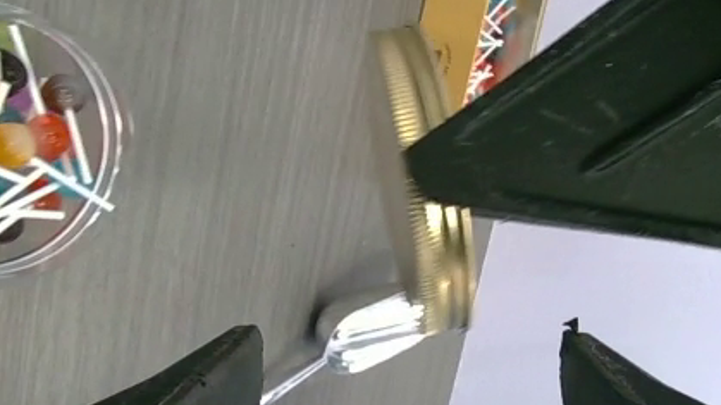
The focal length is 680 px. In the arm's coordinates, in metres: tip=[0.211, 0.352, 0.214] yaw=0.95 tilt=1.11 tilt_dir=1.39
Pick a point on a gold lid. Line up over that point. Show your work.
Gold lid: pixel (441, 266)
Spot straight below the gripper: (3, 208)
Error right in the image ~ 0.012 m
Error up in the image ~ 0.015 m (as if seen from straight overhead; perspective puts the point's pixel below the landing spot)
Image right, in the arm's axes = (cos(yaw), sin(yaw)) = (cos(0.95), sin(0.95)) = (0.582, 0.813)
Image up, in the arm's axes = (-sin(yaw), cos(yaw)) = (-0.813, 0.582)
Move = error right * image right + error up * image up = 0.012 * (0.582, 0.813) + 0.015 * (-0.813, 0.582) = (-0.005, 0.018) m
Goal = tip + move = (0.211, 0.352) + (-0.005, 0.018) = (0.206, 0.370) m
Distance to move = sqrt((-0.005)**2 + 0.018**2) = 0.019 m
Already lined up (within 0.02 m)? 0.019 < 0.02, so yes
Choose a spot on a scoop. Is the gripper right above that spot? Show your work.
Scoop: pixel (372, 326)
Spot straight below the gripper: (3, 208)
Error right in the image ~ 0.218 m
Error up in the image ~ -0.171 m
Image right, in the arm's axes = (cos(yaw), sin(yaw)) = (cos(0.95), sin(0.95)) = (0.582, 0.813)
Image up, in the arm's axes = (-sin(yaw), cos(yaw)) = (-0.813, 0.582)
Move = error right * image right + error up * image up = 0.218 * (0.582, 0.813) + (-0.171) * (-0.813, 0.582) = (0.266, 0.078) m
Goal = tip + move = (0.211, 0.352) + (0.266, 0.078) = (0.477, 0.430) m
Distance to move = sqrt(0.266**2 + 0.078**2) = 0.277 m
Lined up (within 0.02 m)? 0.277 >= 0.02, so no
